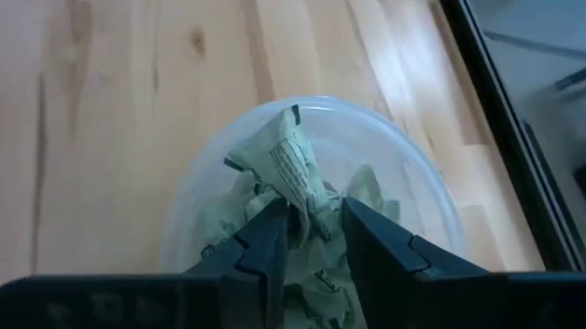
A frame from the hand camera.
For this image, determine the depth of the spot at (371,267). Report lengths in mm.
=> 78 millimetres
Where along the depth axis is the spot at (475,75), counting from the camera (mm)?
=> 313 millimetres
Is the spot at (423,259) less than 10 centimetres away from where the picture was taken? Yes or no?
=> yes
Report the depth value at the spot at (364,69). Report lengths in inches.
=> 10.1 inches
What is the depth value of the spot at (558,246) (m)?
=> 0.260 metres
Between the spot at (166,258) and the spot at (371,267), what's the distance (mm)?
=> 113 millimetres
